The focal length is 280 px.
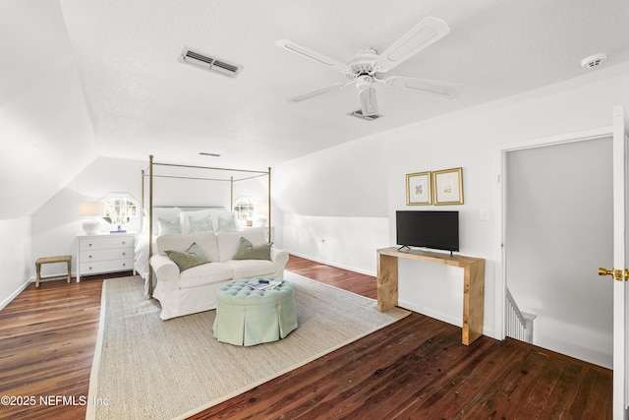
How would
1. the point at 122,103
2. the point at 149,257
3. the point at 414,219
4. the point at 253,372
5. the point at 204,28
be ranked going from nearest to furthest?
the point at 204,28 < the point at 253,372 < the point at 122,103 < the point at 414,219 < the point at 149,257

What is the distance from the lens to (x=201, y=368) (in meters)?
2.28

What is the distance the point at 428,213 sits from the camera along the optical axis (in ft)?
10.5

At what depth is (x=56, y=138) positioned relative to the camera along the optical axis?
9.39 feet

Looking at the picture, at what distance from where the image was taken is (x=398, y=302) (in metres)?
3.70

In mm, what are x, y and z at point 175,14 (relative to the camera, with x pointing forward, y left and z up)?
(1480, 729, 1026)

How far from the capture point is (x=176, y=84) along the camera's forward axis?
231 cm

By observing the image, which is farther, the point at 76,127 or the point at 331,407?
the point at 76,127

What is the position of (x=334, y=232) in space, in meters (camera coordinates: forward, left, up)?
(6.09, -0.43, -0.49)

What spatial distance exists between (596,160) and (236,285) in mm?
4210

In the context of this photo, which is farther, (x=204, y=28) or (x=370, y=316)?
(x=370, y=316)

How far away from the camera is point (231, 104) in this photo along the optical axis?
9.07 feet

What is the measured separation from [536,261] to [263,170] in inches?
217

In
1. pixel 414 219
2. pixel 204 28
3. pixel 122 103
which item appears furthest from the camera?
pixel 414 219

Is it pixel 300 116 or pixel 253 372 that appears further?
pixel 300 116

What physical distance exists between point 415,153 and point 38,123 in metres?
3.74

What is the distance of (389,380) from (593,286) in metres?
3.35

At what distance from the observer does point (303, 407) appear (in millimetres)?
1856

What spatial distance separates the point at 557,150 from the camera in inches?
129

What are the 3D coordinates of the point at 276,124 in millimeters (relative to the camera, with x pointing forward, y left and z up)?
(3400, 456, 1030)

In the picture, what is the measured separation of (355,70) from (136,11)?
48.5 inches

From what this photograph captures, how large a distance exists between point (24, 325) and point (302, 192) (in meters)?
4.52

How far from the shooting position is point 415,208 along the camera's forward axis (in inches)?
138
